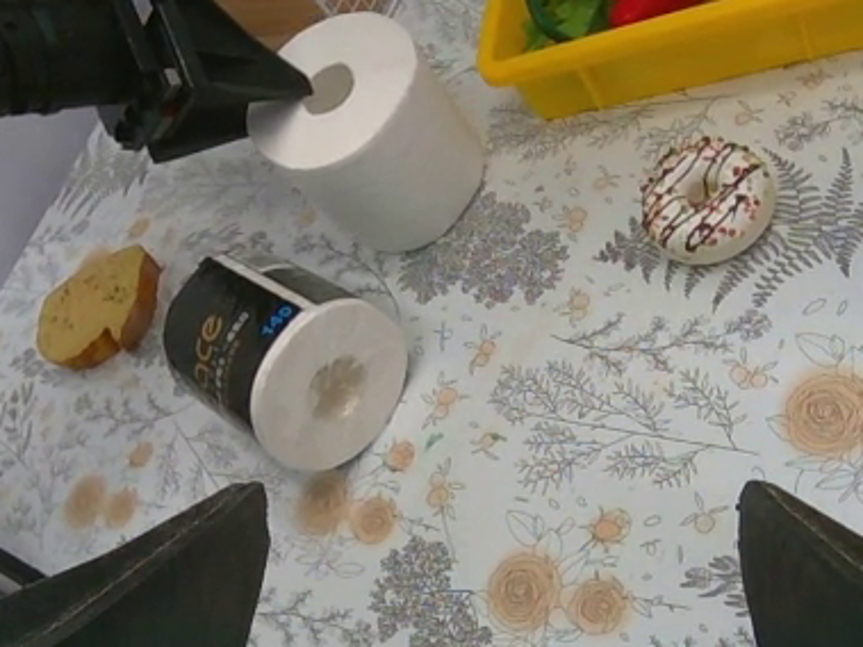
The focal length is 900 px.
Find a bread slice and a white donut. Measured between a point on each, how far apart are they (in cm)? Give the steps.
Bread slice: at (96, 301), depth ≈ 68.1 cm
White donut: at (707, 199), depth ≈ 46.0 cm
Difference across the image ≈ 41.8 cm
Depth difference = 68.1 - 46.0 = 22.1 cm
Distance = √(difference across the image² + depth difference²) = √(41.8² + 22.1²) = 47.3 cm
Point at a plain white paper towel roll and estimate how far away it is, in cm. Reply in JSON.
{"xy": [374, 128], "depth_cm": 48.8}
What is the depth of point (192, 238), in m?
0.700
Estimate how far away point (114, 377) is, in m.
0.674
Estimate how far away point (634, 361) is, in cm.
47.5
